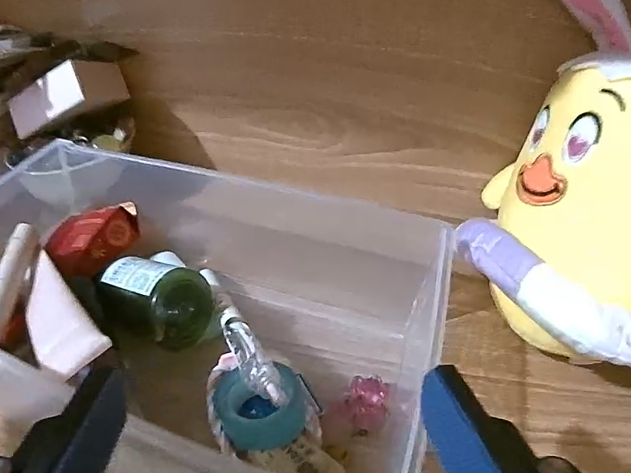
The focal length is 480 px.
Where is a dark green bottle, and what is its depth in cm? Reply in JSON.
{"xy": [160, 299], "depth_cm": 22.1}
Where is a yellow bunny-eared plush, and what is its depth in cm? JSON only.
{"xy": [613, 233], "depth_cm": 18.1}
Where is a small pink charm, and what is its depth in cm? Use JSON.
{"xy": [365, 395], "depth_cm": 23.0}
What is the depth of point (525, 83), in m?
0.288
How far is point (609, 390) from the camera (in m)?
0.231
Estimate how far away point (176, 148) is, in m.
0.396
